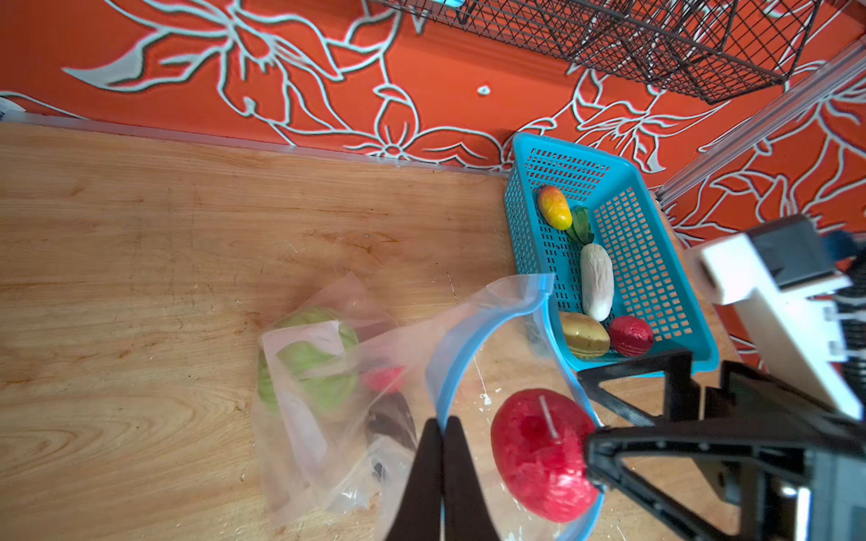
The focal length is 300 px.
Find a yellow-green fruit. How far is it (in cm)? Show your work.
Pixel: (555, 209)
Endpoints: (546, 186), (562, 230)
Size in the image = √((562 − 546)² + (230 − 186)²) = 47 px
Real size ≈ 7.9 cm
Depth = focal length × real size ÷ size in the image = 300 × 7.9 ÷ 47 = 50.4 cm
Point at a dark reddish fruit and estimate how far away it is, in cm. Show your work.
Pixel: (539, 457)
Endpoints: (494, 458), (583, 454)
Size in the image = √((583 − 494)² + (458 − 454)²) = 89 px
Real size ≈ 4.5 cm
Depth = focal length × real size ÷ size in the image = 300 × 4.5 ÷ 89 = 15.2 cm
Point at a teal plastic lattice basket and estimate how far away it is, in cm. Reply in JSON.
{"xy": [600, 183], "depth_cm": 57.3}
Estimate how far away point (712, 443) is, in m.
0.129
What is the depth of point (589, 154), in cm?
52.4
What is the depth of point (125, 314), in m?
0.317
